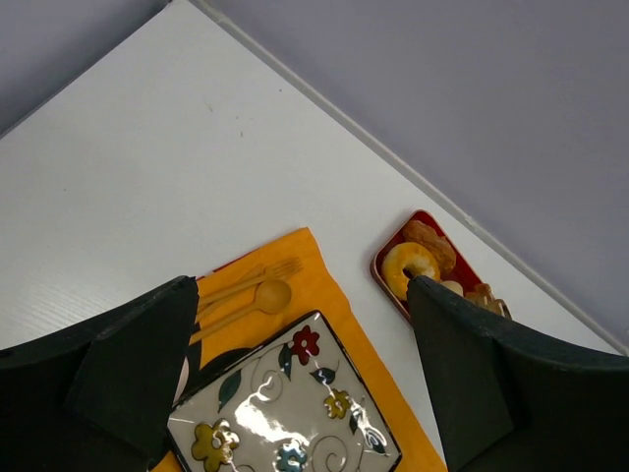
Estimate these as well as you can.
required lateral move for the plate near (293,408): left
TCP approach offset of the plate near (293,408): 4.2 cm
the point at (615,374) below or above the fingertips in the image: below
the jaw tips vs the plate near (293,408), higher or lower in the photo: higher
